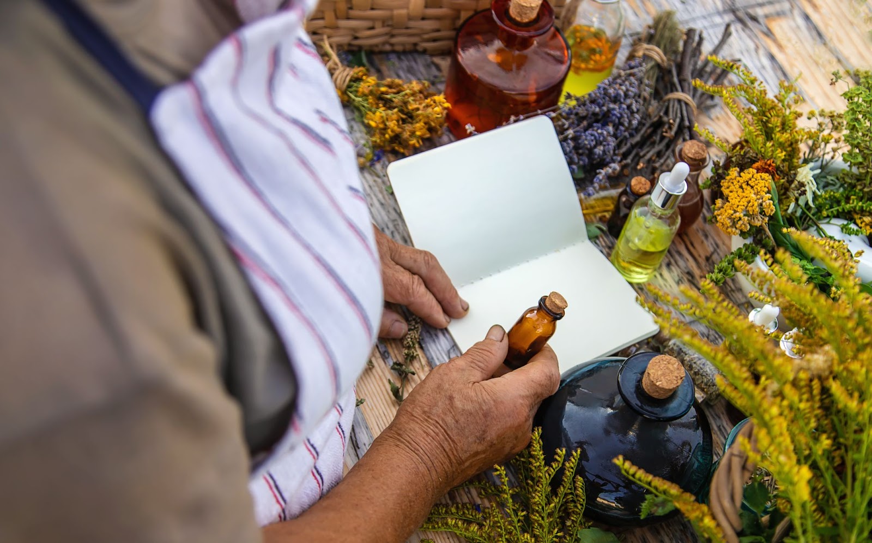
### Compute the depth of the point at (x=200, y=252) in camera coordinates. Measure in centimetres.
roughly 38 cm

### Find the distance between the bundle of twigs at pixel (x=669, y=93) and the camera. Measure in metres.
roughly 0.76 m

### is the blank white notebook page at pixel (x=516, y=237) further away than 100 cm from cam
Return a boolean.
false

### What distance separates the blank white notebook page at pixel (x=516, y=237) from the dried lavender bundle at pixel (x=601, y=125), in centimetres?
roughly 12 cm

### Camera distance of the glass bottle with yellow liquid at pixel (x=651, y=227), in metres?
roughly 0.66 m

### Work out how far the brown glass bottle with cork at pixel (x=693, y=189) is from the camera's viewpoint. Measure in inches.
roughly 27 in

